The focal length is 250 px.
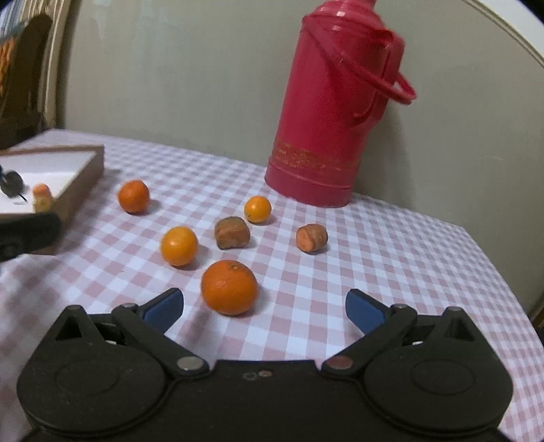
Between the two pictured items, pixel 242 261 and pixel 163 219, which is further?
pixel 163 219

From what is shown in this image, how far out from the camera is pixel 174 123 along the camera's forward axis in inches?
20.22

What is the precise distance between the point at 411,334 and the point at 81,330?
0.380 ft

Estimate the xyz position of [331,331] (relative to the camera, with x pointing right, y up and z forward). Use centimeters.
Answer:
(5.2, -8.1, 18.5)

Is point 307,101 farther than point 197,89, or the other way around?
point 197,89

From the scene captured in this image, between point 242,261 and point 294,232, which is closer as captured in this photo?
point 242,261

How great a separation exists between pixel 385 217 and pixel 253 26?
451 mm

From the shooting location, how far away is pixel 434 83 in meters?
0.36

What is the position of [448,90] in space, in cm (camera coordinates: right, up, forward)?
(37.8, 28.6, 35.9)

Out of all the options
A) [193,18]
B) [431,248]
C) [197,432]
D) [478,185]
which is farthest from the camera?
[478,185]

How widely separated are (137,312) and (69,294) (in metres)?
0.12

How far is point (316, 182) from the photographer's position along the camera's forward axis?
0.37 meters

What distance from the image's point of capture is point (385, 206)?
45.6 centimetres

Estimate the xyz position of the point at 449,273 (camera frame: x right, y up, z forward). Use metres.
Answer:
(0.269, -0.064, 0.294)

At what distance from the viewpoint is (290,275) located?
23.6 centimetres

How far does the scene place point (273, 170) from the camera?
40.1 centimetres

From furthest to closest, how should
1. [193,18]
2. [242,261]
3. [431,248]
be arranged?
[193,18] > [431,248] > [242,261]

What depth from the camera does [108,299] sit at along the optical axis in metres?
0.16

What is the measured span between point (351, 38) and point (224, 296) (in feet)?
1.14

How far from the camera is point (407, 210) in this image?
1.545 ft

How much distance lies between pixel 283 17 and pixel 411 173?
1.365 ft

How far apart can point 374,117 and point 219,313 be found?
0.982 feet

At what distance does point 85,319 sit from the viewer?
0.223ft
